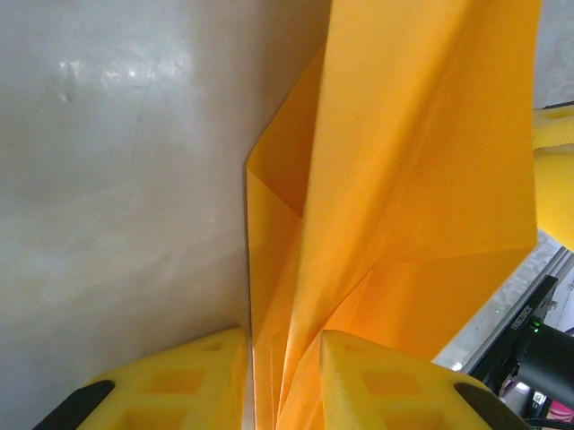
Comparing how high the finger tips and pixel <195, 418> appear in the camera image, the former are higher.
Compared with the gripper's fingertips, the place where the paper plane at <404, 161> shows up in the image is higher.
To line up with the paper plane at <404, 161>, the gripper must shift right.
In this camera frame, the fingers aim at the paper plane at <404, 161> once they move up.
